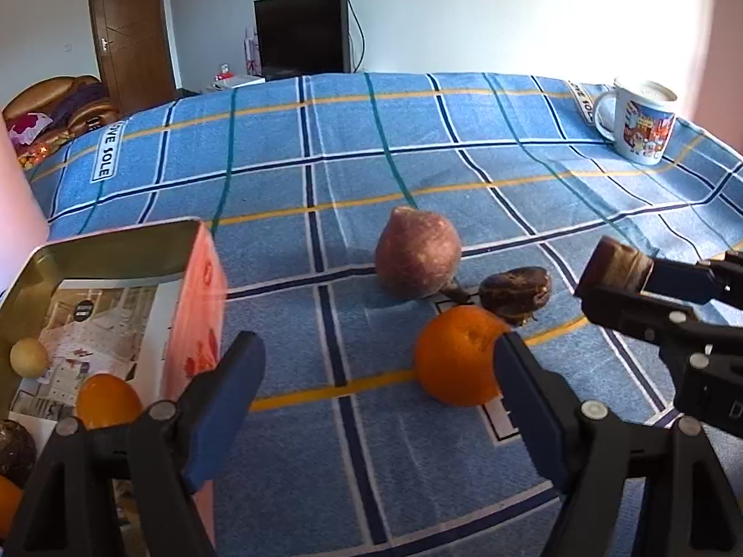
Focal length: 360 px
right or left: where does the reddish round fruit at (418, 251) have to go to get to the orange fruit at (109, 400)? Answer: left
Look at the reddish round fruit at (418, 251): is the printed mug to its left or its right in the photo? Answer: right
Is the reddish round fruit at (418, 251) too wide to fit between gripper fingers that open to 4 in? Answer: No.
